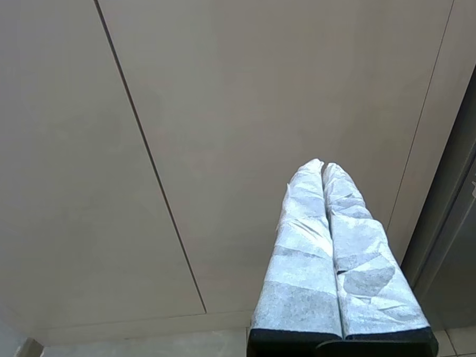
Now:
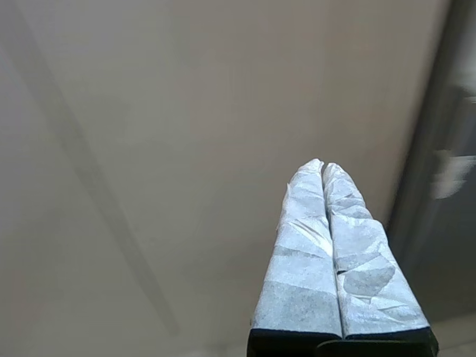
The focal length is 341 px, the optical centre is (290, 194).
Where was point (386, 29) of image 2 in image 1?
[433, 25]
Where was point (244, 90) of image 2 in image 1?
[289, 79]
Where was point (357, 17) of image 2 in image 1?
[405, 11]
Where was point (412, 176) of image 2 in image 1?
[447, 176]
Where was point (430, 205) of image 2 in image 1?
[464, 205]
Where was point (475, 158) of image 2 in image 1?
out of view
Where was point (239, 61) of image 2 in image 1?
[286, 51]
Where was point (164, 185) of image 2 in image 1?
[205, 168]
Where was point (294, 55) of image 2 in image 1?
[340, 47]
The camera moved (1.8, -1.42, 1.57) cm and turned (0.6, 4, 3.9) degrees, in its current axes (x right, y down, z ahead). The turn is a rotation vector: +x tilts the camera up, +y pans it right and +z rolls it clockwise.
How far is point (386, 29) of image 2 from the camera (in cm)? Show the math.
Same point in image 1: (433, 25)
Lens distortion: small
With the camera's turn undone = (433, 25) rotated by (-0.6, -4, -3.9) degrees = (394, 25)
Disparity in x = 394 − 386 = 8 px, too small to triangulate
Depth by eye ≈ 49.0 cm
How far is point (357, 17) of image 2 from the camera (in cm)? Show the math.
Same point in image 1: (405, 11)
Lens distortion: small
With the camera's turn undone = (405, 11) rotated by (-0.6, -4, -3.9) degrees = (366, 13)
Disparity in x = 366 − 357 = 9 px, too small to triangulate
Depth by eye ≈ 47.1 cm
